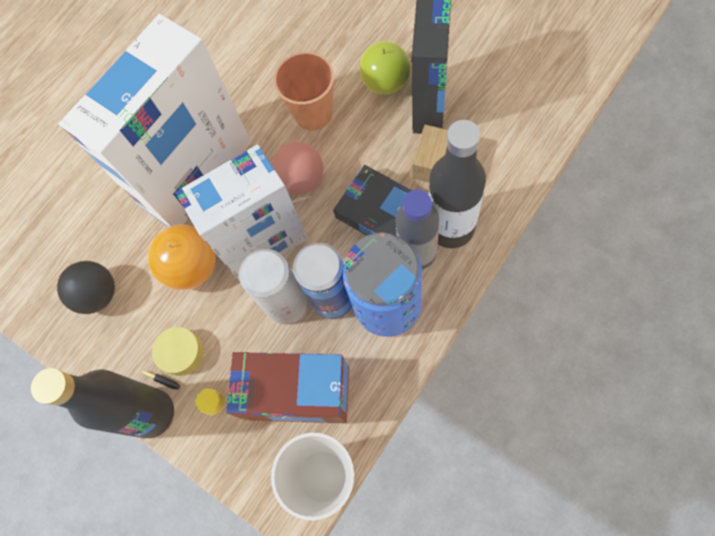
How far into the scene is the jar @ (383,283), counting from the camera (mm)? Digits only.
660
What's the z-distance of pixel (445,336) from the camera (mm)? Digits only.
789
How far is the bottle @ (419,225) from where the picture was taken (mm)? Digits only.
699
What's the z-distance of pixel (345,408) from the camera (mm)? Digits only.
749
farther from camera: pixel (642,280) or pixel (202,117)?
pixel (642,280)
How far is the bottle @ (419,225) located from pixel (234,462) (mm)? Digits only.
348
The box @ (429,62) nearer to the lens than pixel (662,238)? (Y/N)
Y
